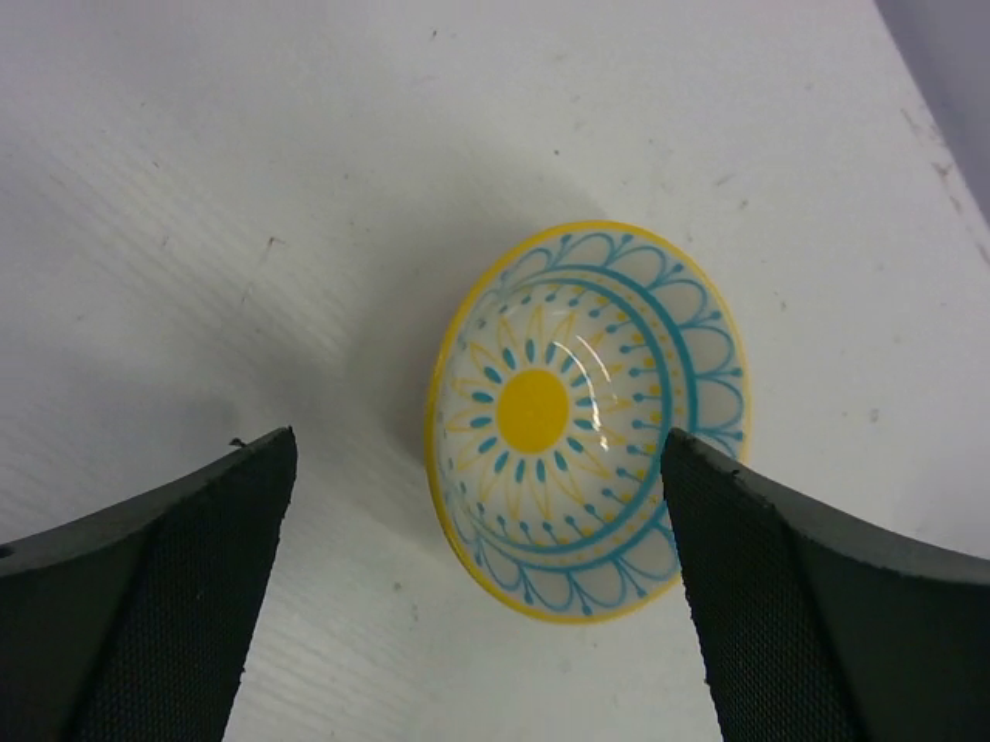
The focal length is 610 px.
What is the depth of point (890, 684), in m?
0.063
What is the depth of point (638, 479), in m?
0.225
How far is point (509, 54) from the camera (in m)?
0.221
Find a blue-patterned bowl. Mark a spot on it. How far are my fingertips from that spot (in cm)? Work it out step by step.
Where the fingertips would meet: pixel (471, 475), depth ≈ 14.8 cm
Blue-patterned bowl: pixel (593, 343), depth ≈ 22.5 cm
Forward = object depth - fingertip depth = 22.5 - 14.8 = 7.7 cm
Right of the fingertips ≈ 4.1 cm
Down from the fingertips ≈ -3.6 cm
Total distance = √(forward² + right² + down²) = √(7.7² + 4.1² + (-3.6)²) = 9.4 cm
